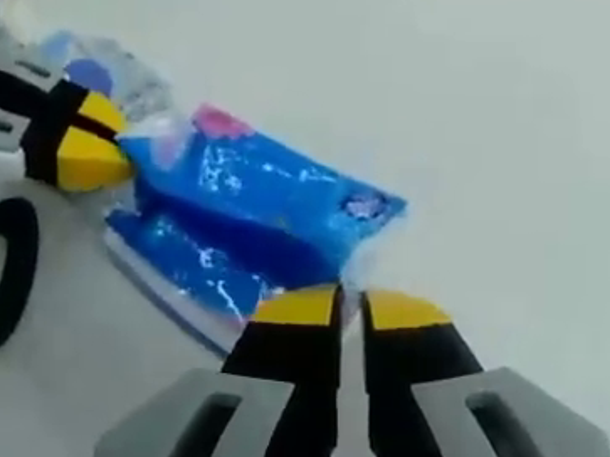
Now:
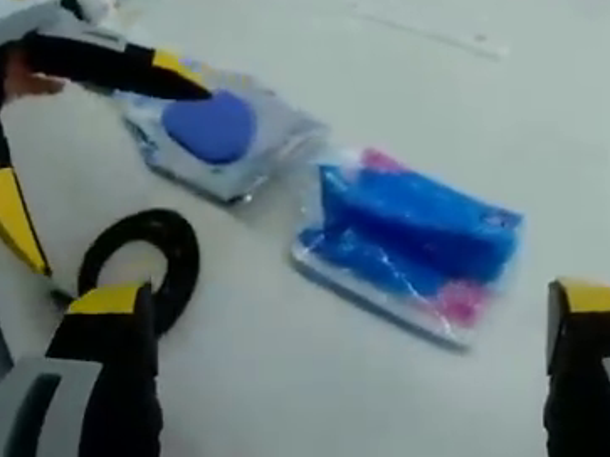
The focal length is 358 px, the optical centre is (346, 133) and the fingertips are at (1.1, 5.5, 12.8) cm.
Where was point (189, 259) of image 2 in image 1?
[23, 252]
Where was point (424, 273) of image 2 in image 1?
[247, 278]
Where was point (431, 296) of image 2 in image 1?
[248, 311]
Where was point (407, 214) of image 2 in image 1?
[228, 201]
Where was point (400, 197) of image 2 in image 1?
[227, 176]
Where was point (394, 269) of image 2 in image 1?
[208, 272]
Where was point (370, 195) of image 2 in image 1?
[189, 173]
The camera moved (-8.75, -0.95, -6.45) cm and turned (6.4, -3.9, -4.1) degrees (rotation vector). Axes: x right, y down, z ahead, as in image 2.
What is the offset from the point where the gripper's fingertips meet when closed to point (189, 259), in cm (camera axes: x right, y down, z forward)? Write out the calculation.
Match in image 1: (23, 252)
Lens distortion: too large to triangulate
Estimated depth ≈ 21.4 cm
Right of the camera ≈ -10.6 cm
Down from the camera ≈ 8.5 cm
Offset = (right, down, depth) - fingertips = (-10.6, 8.5, 21.4) - (1.1, 5.5, 12.8) = (-11.7, 3.0, 8.6) cm
Would closing now pinch that exact spot? no
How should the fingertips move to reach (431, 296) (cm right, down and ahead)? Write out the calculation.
Match in image 1: (248, 311)
Lens distortion: too large to triangulate
Estimated depth ≈ 19.3 cm
Right of the camera ≈ 5.0 cm
Down from the camera ≈ 9.7 cm
Offset = (right, down, depth) - fingertips = (5.0, 9.7, 19.3) - (1.1, 5.5, 12.8) = (3.9, 4.2, 6.5) cm
Would closing now pinch that exact spot? no
